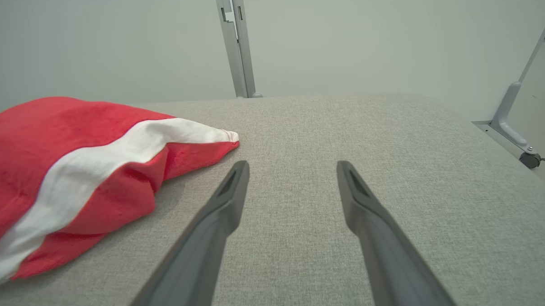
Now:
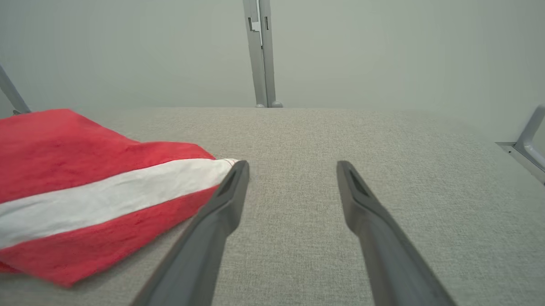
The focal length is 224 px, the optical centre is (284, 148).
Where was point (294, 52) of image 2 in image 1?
[271, 41]
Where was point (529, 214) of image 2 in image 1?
[496, 181]
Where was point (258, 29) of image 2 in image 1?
[231, 20]
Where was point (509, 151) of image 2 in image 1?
[486, 130]
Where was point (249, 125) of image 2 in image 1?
[226, 115]
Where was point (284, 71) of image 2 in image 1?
[262, 62]
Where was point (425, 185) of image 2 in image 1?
[397, 161]
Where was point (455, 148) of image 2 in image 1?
[427, 125]
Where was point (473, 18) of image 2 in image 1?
[444, 0]
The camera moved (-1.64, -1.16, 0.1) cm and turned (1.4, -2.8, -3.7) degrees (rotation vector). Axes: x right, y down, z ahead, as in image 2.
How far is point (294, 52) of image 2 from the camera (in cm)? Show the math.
In image 1: (271, 41)
Lens distortion: small
Corrected for the turn = (271, 41) rotated by (-1.4, 2.8, 3.7) degrees = (289, 47)
Parallax in x = 289 - 294 = -5 px, too small to triangulate
Depth: about 65.7 cm
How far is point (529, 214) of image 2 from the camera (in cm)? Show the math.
In image 1: (496, 181)
Lens distortion: too large to triangulate
Depth: about 20.6 cm
